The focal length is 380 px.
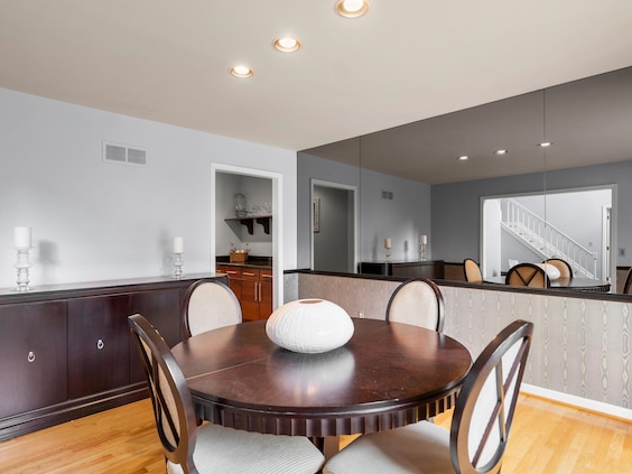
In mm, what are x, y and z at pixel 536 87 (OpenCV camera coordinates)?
(1652, -1116, 2814)

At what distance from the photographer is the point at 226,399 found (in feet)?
3.92

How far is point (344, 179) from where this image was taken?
455 cm

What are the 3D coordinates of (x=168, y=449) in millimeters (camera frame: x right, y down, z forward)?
(-501, 726, 1309)

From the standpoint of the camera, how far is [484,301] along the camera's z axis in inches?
127

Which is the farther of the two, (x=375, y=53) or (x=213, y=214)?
(x=213, y=214)

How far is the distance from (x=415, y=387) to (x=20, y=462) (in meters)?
2.36

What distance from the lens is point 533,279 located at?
299cm

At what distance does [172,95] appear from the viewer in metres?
3.01

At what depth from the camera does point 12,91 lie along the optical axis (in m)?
2.90

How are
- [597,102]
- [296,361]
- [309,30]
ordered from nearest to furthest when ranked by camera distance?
1. [296,361]
2. [309,30]
3. [597,102]

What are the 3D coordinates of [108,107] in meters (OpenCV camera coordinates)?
(-1.74, -1.09, 3.24)

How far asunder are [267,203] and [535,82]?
4.21 metres

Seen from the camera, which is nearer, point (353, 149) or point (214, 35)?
point (214, 35)

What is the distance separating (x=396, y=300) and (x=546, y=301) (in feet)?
4.30

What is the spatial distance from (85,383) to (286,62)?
2.66m

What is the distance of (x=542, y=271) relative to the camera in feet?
9.61

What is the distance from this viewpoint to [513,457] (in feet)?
6.95

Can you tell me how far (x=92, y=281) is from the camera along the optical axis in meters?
3.20

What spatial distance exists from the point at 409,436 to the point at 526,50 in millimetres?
2254

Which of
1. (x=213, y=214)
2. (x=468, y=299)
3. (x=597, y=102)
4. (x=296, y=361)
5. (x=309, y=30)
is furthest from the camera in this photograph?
(x=213, y=214)

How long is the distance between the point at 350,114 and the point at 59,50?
219 centimetres

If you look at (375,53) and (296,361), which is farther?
(375,53)
